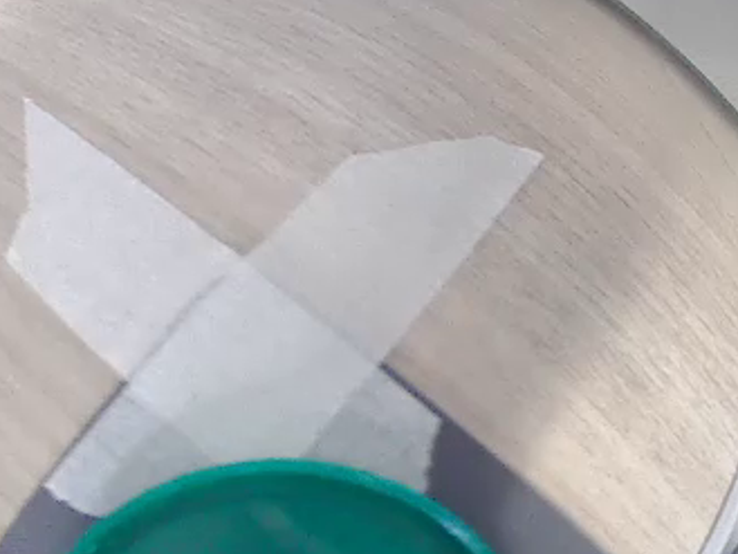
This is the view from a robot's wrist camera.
Find the depth of point (211, 384). Tell me briefly.
Point (211, 384) appears at a camera distance of 10.4 centimetres.
Find the depth of point (324, 451). Tell me briefly.
Point (324, 451) appears at a camera distance of 10.2 centimetres.
Find the depth of point (10, 456). Tell me briefly.
Point (10, 456) appears at a camera distance of 9.5 centimetres.
Find the depth of point (205, 108). Tell me briefly.
Point (205, 108) appears at a camera distance of 12.3 centimetres.
